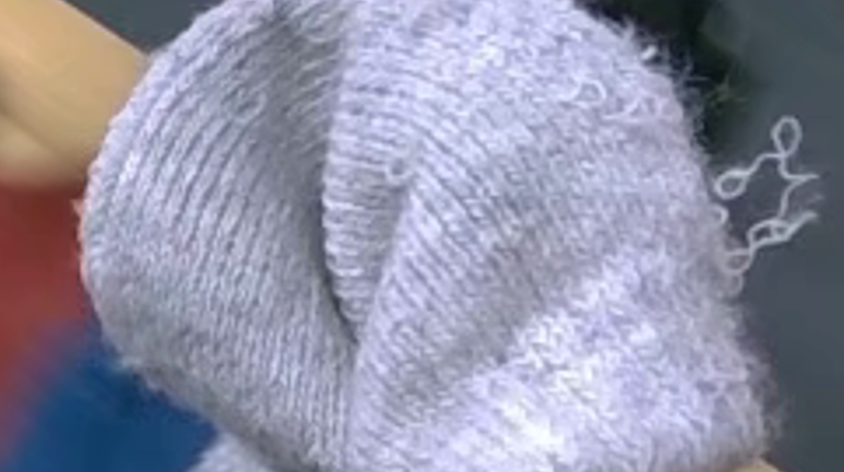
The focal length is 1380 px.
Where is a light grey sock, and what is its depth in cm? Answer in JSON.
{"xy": [407, 236], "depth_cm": 8.9}
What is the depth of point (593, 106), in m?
0.089
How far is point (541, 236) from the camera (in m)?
0.087
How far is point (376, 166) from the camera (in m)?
0.092
